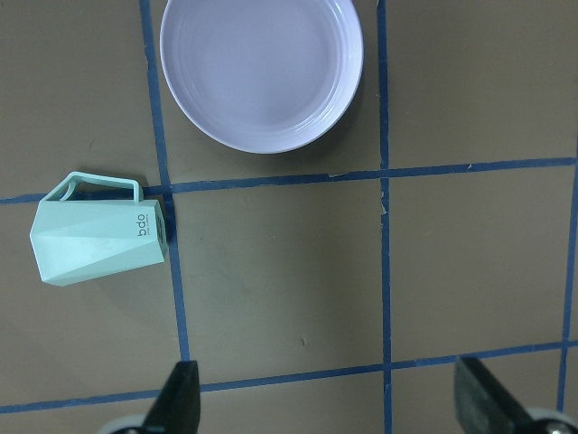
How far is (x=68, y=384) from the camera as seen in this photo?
1.573 feet

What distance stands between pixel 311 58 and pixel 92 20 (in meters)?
0.221

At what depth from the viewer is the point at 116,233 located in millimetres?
391

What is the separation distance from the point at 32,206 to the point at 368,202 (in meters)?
0.363

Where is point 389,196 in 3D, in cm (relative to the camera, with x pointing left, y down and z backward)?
(-11.3, -2.5, -48.3)

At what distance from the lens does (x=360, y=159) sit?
0.471m

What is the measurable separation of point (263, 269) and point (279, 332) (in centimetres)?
8.0

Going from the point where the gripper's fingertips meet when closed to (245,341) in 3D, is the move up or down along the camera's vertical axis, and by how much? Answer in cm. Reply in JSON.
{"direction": "down", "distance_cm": 8.7}

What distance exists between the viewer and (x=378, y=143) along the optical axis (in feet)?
1.541

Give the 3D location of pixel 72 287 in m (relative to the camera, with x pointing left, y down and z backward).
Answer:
(0.240, 0.075, -0.460)

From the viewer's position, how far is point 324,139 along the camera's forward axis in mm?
462

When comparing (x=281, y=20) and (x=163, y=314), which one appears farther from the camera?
(x=163, y=314)

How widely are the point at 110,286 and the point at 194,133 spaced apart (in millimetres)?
193

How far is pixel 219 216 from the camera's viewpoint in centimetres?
46.4

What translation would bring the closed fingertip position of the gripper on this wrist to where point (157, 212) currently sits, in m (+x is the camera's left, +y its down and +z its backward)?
(0.146, -0.064, -0.259)

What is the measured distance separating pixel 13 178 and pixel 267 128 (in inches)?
10.58

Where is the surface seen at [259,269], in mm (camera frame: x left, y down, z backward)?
(37, 59, -481)

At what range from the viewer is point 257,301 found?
1.601 ft

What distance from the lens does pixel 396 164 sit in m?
0.477

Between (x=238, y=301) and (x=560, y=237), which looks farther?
(x=560, y=237)

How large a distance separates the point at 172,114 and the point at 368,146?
215 mm

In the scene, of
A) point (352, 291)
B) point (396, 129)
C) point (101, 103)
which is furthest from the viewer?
point (352, 291)

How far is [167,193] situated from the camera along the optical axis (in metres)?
0.453

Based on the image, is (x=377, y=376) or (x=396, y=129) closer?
(x=396, y=129)

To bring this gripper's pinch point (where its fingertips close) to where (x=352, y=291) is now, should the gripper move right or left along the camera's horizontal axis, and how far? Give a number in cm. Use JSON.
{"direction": "right", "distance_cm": 6.0}

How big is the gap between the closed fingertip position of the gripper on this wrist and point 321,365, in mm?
374

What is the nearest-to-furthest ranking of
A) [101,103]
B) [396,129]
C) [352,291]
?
[101,103]
[396,129]
[352,291]
